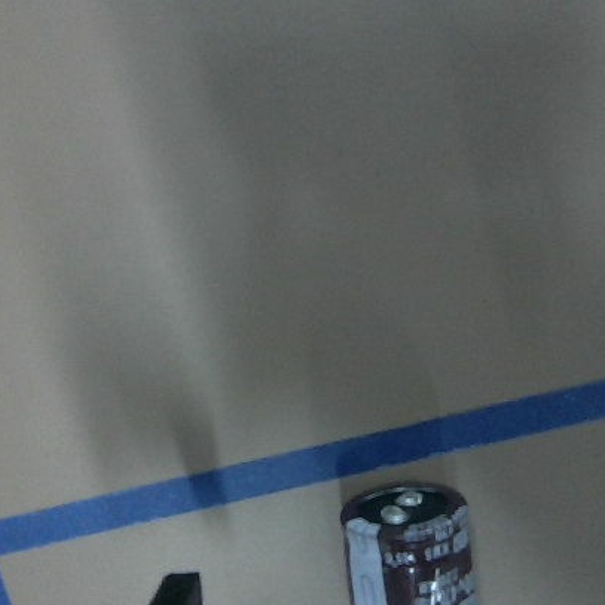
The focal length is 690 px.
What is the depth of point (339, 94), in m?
0.163
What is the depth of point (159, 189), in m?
0.168
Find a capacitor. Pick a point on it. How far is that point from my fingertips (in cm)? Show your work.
Where the fingertips would meet: pixel (406, 585), depth ≈ 16.0 cm
Capacitor: pixel (413, 592), depth ≈ 15.2 cm
Forward = object depth - fingertip depth = 15.2 - 16.0 = -0.8 cm
Right of the fingertips ≈ 0.1 cm
Down from the fingertips ≈ -0.2 cm
Distance = √(forward² + right² + down²) = √((-0.8)² + 0.1² + (-0.2)²) = 0.8 cm
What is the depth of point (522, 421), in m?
0.173
